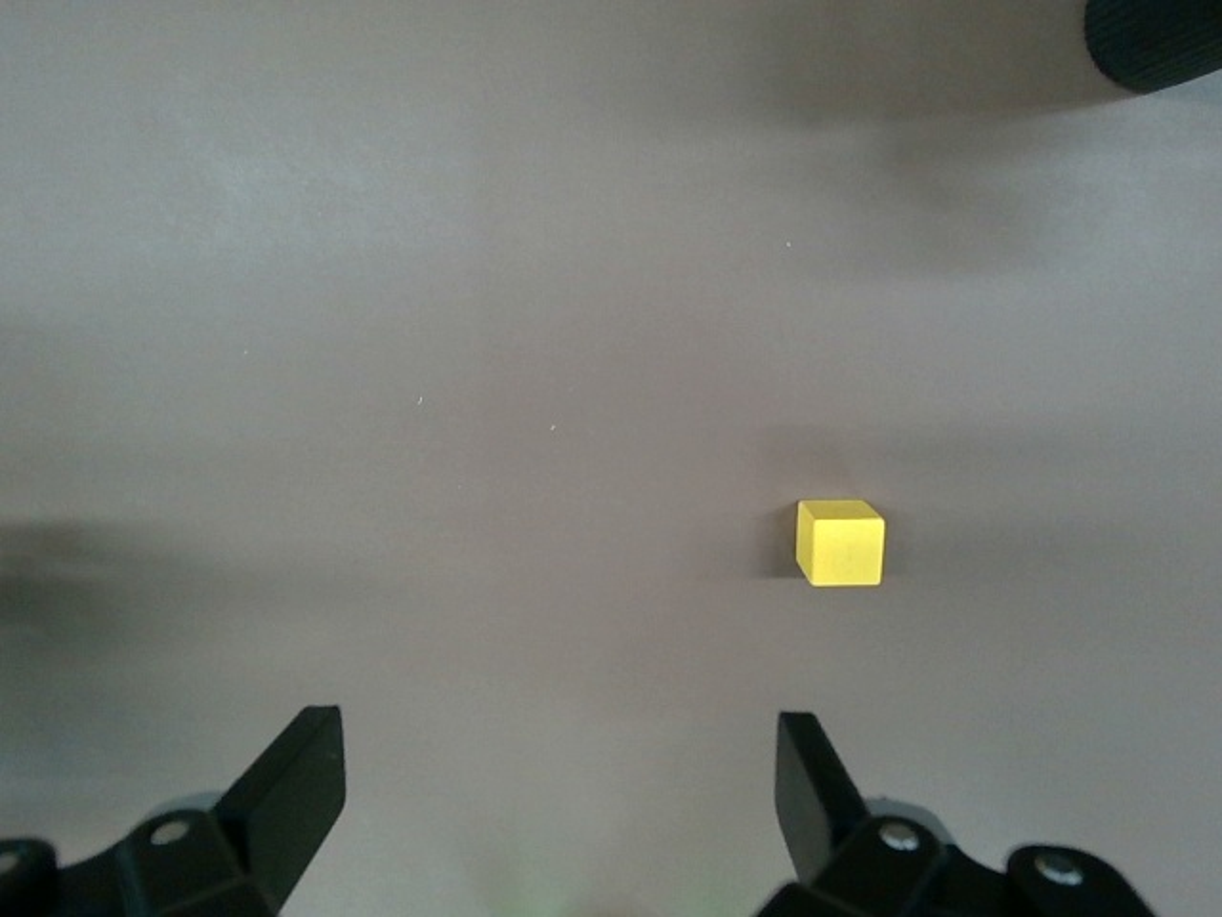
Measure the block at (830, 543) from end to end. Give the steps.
True span ≈ 6.3 cm
Endpoints: (795, 543), (884, 543)
Span in pixels = 884 − 795 = 89 px
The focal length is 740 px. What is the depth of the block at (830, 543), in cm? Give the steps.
Depth = focal length × true span / span in pixels = 740 × 6.3 / 89 = 52.4 cm
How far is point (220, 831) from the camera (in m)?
0.11
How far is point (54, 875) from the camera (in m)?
0.10
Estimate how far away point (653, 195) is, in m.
0.51
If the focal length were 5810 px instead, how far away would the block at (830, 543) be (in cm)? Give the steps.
Depth = focal length × true span / span in pixels = 5810 × 6.3 / 89 = 411.3 cm
